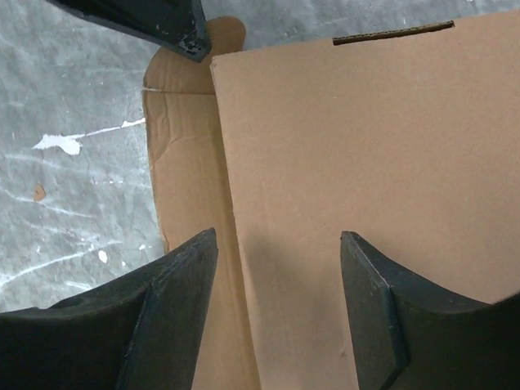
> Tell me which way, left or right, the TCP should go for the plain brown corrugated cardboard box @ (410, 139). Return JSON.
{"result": "right"}
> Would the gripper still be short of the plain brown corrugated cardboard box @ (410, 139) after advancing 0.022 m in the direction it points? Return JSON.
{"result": true}
